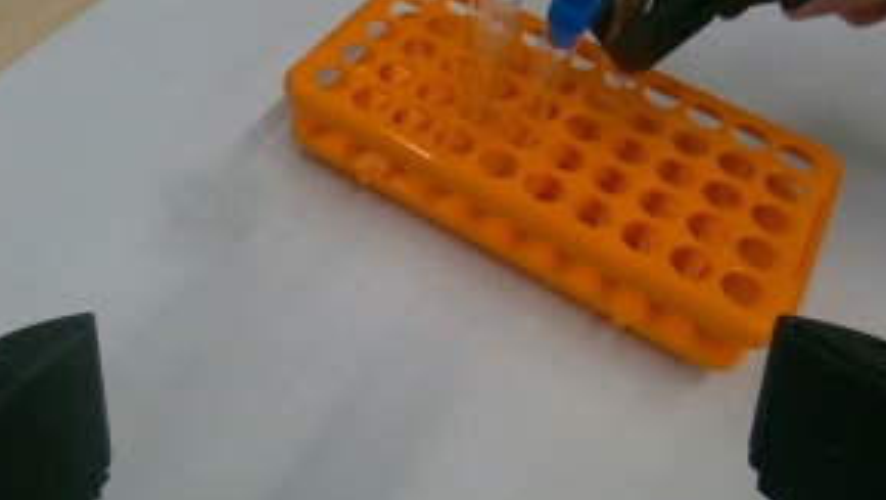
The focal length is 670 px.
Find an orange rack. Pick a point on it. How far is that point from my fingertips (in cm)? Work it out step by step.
Where the fingertips would meet: at (424, 336), depth ≈ 11.4 cm
Orange rack: at (654, 203), depth ≈ 29.7 cm
Ahead = object depth − fingertip depth = 29.7 − 11.4 = 18.3 cm
Right of the fingertips ≈ 11.8 cm
Down from the fingertips ≈ -4.7 cm
Straight-line distance = √(ahead² + right² + down²) = √(18.3² + 11.8² + (-4.7)²) = 22.3 cm
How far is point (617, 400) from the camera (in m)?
0.29
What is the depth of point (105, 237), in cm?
31.7
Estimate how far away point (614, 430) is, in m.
0.28
